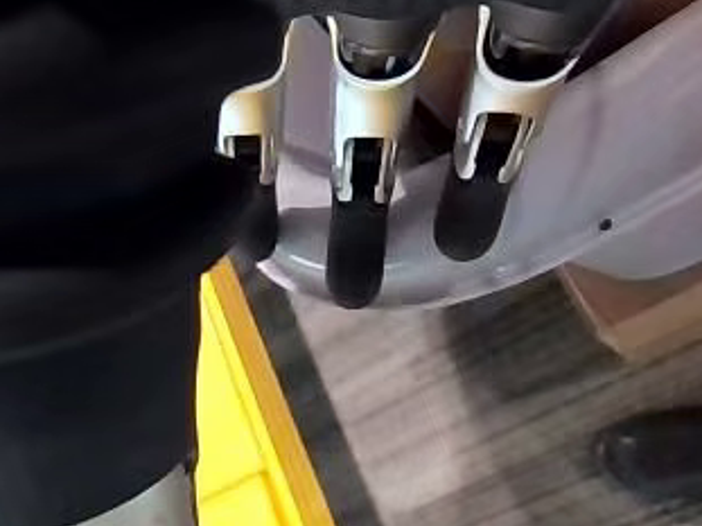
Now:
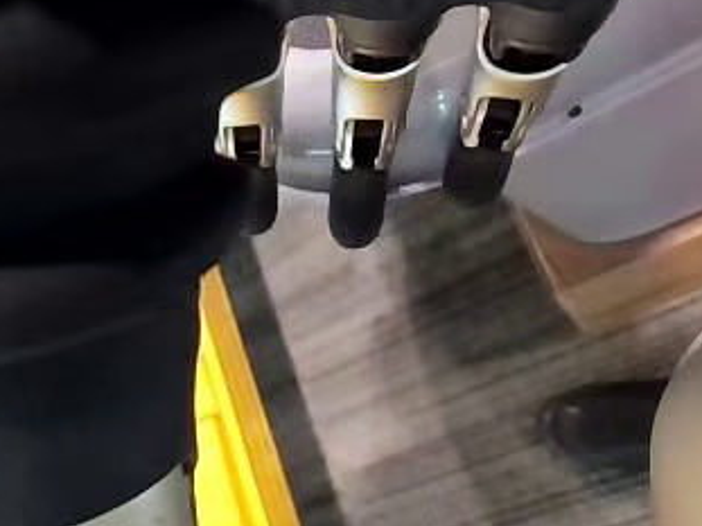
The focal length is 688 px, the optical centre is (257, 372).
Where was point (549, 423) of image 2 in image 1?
[603, 455]
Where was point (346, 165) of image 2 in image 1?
moved
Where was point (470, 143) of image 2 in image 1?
moved
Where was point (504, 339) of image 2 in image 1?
[547, 372]
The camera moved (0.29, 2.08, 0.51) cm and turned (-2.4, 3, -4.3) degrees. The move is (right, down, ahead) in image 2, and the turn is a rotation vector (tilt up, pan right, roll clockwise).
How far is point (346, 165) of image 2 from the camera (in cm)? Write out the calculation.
Match in image 1: it moved, so can't triangulate
Depth by eye ≈ 16.0 cm
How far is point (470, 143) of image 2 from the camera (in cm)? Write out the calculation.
Match in image 1: it moved, so can't triangulate
Depth by eye ≈ 15.3 cm
